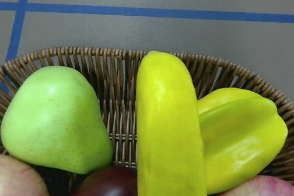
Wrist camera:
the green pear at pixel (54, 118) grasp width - 7 centimeters
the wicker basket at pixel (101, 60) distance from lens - 23 centimeters
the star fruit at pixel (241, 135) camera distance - 17 centimeters
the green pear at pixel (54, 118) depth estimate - 18 centimeters
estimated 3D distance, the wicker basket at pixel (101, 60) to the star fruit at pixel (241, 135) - 13 centimeters
